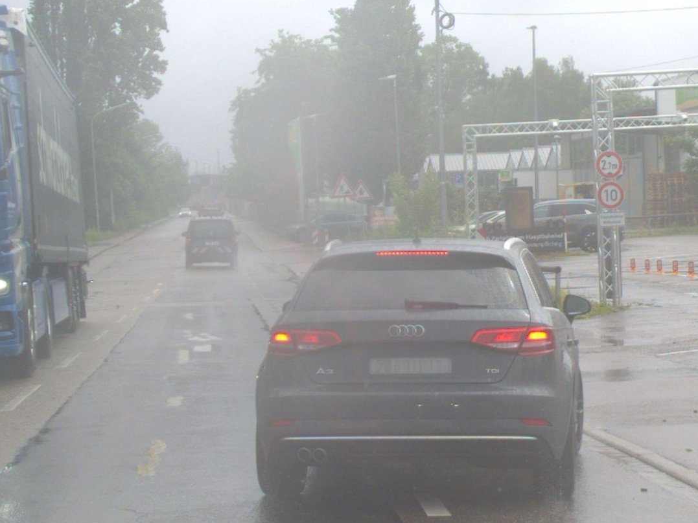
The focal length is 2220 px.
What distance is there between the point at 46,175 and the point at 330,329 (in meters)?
14.2

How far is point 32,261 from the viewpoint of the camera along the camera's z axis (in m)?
22.7

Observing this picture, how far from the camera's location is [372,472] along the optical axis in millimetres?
11436

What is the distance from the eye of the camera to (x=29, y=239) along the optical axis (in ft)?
74.7

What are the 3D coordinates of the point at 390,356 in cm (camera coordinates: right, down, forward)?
(22, 49, 1146)

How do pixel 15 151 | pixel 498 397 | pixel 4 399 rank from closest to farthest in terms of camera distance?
pixel 498 397
pixel 4 399
pixel 15 151

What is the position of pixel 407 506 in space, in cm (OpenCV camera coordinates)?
(30, 124, 1129)

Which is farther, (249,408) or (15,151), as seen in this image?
(15,151)

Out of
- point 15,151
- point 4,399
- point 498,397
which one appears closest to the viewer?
point 498,397

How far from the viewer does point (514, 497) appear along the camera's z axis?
11.4 m

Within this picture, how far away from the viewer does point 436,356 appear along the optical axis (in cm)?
1145

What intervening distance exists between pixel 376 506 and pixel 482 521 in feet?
1.79

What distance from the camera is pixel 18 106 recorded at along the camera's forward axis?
74.4 ft

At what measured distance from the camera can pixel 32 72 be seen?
24.8 metres

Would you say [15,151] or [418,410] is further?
[15,151]

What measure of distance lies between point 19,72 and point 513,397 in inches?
509

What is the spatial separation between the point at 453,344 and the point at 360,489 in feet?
2.90

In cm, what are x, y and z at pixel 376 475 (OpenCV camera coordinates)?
(14, 108, 1129)

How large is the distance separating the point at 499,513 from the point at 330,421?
1.00 metres

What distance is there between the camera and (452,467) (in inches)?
451

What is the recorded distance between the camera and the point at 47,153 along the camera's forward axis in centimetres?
2529

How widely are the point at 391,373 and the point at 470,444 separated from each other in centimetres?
61

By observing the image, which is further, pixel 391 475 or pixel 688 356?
pixel 688 356
